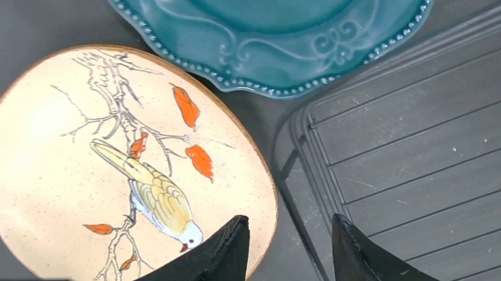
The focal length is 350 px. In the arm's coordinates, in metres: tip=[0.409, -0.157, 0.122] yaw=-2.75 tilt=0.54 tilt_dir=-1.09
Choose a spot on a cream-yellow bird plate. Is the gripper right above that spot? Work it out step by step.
Cream-yellow bird plate: at (126, 163)
Where the gripper would land: (298, 159)
Gap right in the image ≈ -0.120 m
Gap up in the image ≈ 0.000 m
Image right, in the arm's axes = (cos(yaw), sin(yaw)) = (cos(-2.75), sin(-2.75)) = (-0.924, -0.382)
Image up, in the arm's axes = (-sin(yaw), cos(yaw)) = (0.382, -0.924)
Move = gap right × image right + gap up × image up = -0.120 × (-0.924, -0.382) + 0.000 × (0.382, -0.924) = (0.111, 0.046) m
New position = tip + move = (0.409, -0.157) + (0.111, 0.046) = (0.520, -0.111) m
Length of the move = √(0.111² + 0.046²) = 0.120 m
Lined up (within 0.02 m)? 0.120 ≥ 0.02, so no
